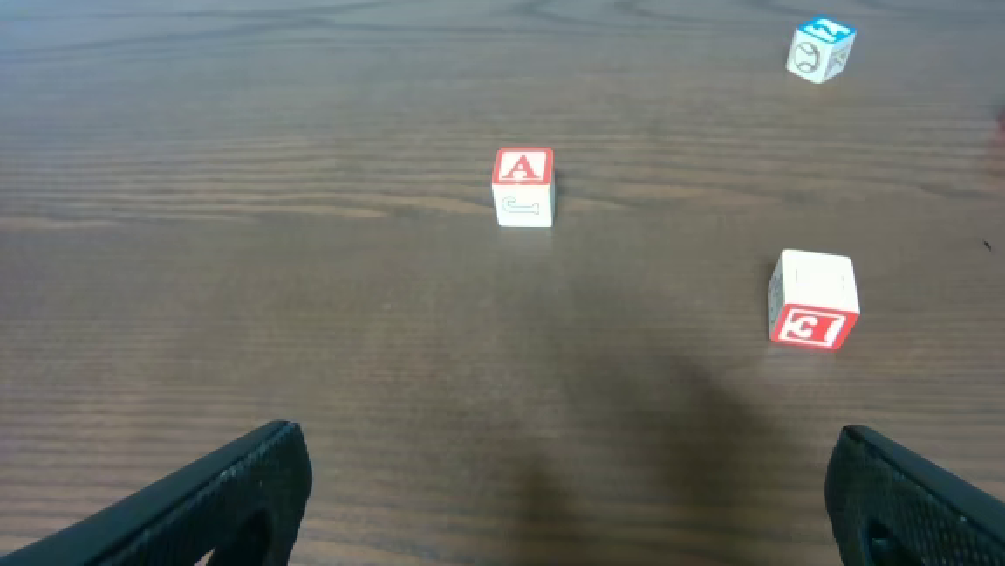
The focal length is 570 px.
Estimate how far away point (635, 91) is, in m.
0.395
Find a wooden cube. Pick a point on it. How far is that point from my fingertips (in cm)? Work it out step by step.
Where the fingertips would meet: at (558, 453), depth ~ 9.5 cm
Wooden cube: at (812, 287), depth ~ 23.8 cm
Forward = object depth - fingertip depth = 23.8 - 9.5 = 14.3 cm
Right of the fingertips ~ 10.5 cm
Down from the fingertips ~ -1.9 cm
Straight-line distance = sqrt(forward**2 + right**2 + down**2) = sqrt(14.3**2 + 10.5**2 + (-1.9)**2) = 17.8 cm
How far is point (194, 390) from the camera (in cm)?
24.9
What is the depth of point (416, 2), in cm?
50.7
